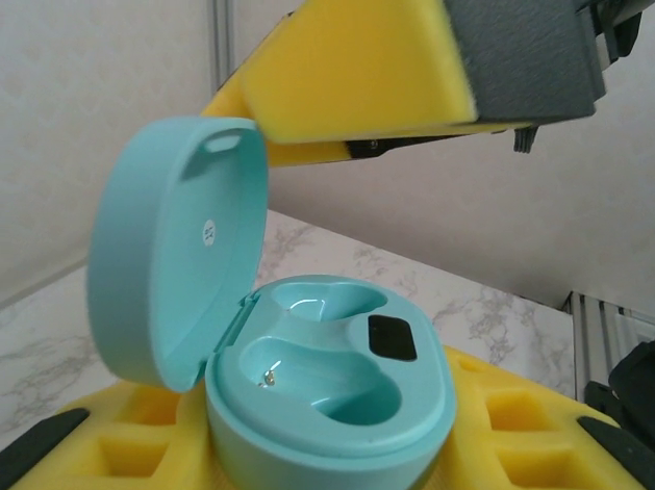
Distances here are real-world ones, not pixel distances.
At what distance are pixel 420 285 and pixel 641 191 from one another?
1.144 ft

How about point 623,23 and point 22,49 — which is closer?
point 623,23

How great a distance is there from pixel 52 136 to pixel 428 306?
0.59 m

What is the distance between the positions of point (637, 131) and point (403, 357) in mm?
667

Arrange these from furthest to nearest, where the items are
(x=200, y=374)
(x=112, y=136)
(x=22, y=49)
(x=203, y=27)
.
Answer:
(x=203, y=27) > (x=112, y=136) > (x=22, y=49) > (x=200, y=374)

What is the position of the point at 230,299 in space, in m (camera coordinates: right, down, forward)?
(-0.020, 0.011, 0.082)

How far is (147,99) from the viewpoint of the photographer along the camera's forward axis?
67.1 cm

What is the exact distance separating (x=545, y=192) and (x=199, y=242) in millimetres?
688

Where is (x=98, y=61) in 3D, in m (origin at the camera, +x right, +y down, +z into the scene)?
(-0.326, -0.261, 0.573)

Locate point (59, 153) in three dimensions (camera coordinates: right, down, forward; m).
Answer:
(-0.378, -0.129, 0.568)

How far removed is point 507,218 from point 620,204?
0.16 meters

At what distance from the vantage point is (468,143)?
666 millimetres

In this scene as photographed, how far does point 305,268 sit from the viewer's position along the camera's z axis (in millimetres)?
676

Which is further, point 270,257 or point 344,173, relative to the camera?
point 344,173

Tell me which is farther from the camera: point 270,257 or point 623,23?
point 270,257

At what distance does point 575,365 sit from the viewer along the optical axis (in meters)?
0.55

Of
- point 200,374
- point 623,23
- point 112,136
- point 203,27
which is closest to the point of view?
point 200,374

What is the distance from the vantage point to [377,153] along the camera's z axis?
0.549ft

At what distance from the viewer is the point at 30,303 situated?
1.791 feet

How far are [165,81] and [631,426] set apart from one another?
80.7 centimetres

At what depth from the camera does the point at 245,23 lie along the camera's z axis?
0.75 m

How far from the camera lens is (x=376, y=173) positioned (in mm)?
766

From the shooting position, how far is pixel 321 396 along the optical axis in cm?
6.2
